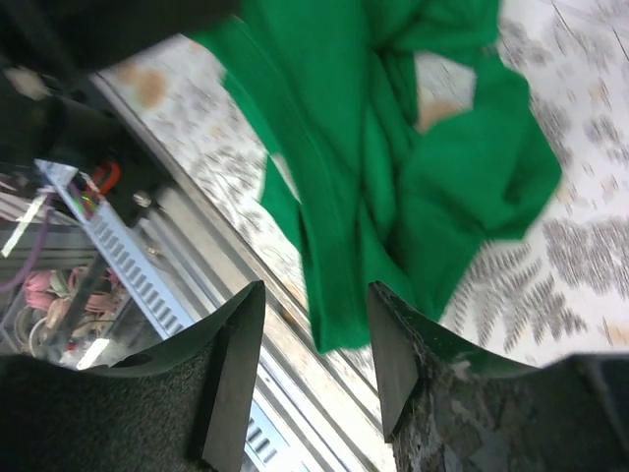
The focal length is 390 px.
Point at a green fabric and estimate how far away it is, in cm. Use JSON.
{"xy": [398, 206], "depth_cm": 25.0}
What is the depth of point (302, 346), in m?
0.326
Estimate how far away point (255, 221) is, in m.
0.346
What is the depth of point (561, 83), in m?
0.266
